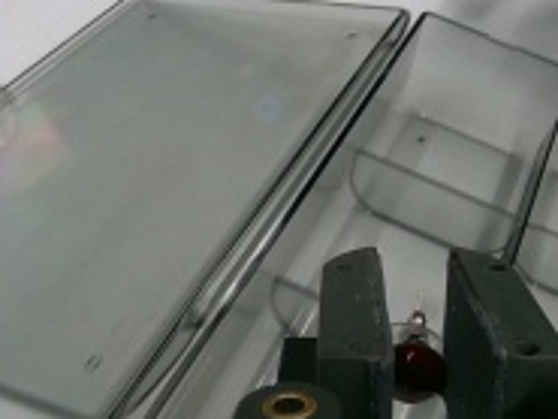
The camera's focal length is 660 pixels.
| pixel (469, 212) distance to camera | 21.0 centimeters |
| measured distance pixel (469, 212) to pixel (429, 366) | 12.6 centimeters |
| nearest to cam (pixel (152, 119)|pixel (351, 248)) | pixel (351, 248) |
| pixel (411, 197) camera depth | 21.7 centimeters |
